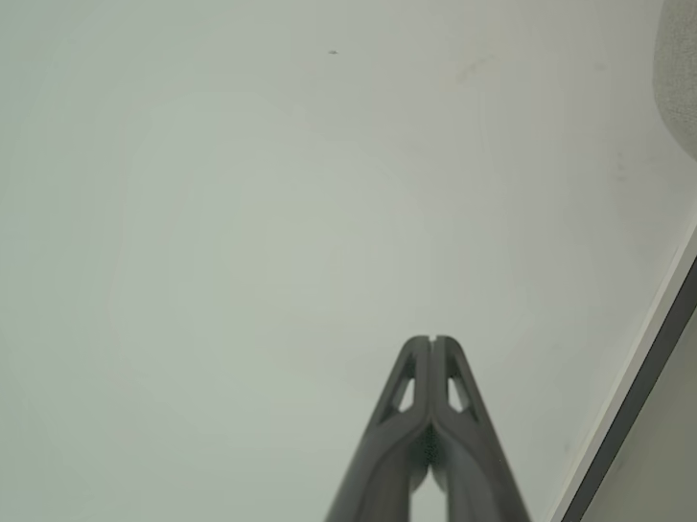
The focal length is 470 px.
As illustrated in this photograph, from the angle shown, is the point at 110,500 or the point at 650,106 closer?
the point at 650,106

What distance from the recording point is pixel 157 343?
760mm

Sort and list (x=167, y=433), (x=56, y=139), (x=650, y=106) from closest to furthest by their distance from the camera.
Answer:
(x=650, y=106) < (x=56, y=139) < (x=167, y=433)

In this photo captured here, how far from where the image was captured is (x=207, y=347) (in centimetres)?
75.2

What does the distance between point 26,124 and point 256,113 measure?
0.945ft

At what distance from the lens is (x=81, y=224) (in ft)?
2.32

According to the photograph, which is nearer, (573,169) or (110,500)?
(573,169)

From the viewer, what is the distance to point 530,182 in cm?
60.3

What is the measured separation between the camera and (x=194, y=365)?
0.77 meters

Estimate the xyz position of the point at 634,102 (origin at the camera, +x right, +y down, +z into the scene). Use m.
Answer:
(0.353, -0.203, 0.554)

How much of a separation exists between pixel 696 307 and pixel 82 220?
0.91 metres

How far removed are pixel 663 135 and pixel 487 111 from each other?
0.23 meters

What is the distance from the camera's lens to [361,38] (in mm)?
580

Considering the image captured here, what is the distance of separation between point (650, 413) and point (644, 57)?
0.56 m

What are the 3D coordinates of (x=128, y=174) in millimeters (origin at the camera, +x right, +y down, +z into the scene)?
(-278, -107, 676)

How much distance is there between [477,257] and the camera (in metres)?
0.65

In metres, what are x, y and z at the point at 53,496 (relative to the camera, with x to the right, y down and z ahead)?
(-0.540, 0.433, 0.898)

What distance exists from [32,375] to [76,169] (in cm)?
35.7

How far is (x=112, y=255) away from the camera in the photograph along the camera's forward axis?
2.357 ft

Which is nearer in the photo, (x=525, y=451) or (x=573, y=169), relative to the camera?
(x=573, y=169)

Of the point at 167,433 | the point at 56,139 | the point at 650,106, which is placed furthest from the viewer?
the point at 167,433

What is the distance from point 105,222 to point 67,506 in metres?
0.58

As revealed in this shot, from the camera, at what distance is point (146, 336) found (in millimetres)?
758
